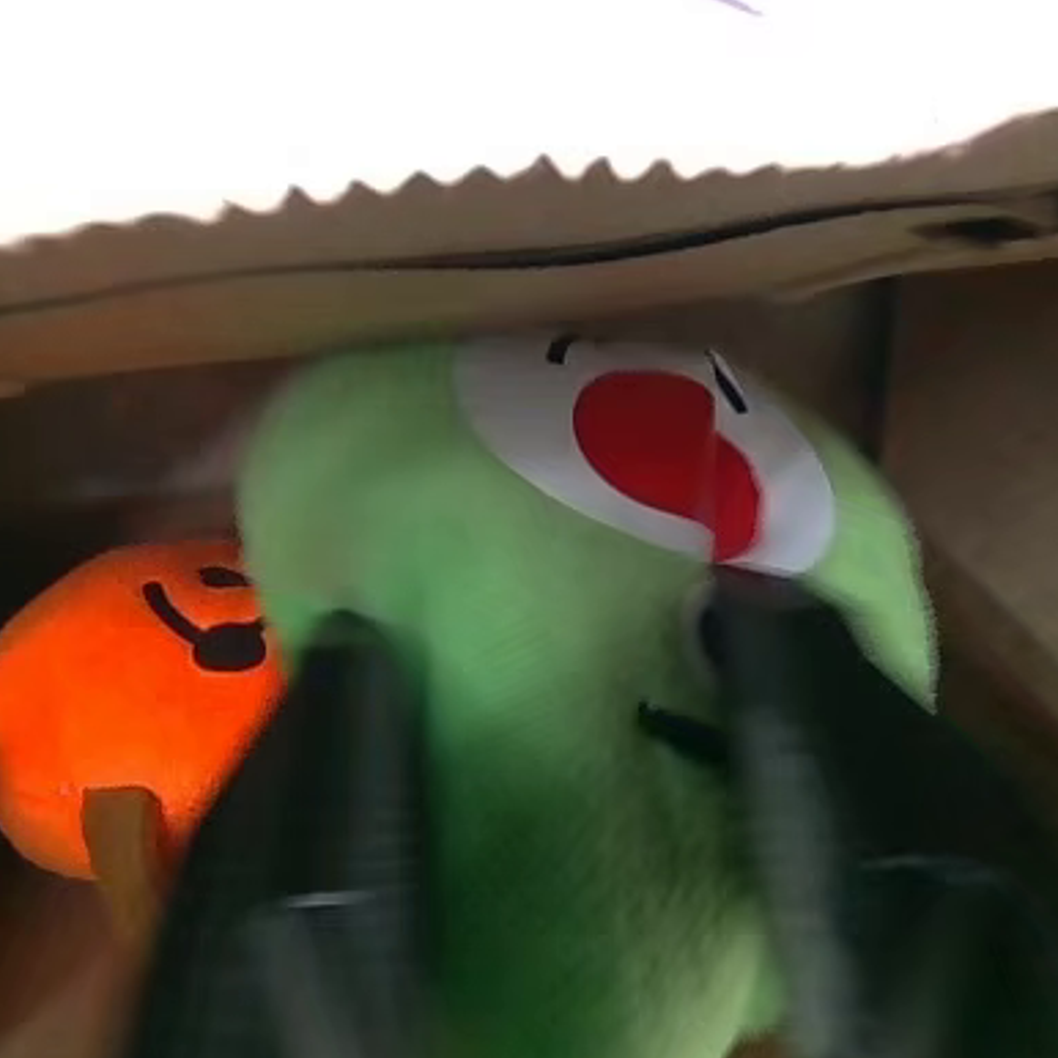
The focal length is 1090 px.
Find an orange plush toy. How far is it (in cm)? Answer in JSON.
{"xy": [119, 697], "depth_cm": 15.8}
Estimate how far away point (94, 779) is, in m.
0.152
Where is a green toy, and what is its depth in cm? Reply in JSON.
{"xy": [522, 500], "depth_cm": 10.2}
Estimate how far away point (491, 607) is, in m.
0.094
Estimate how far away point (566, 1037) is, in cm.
8.4
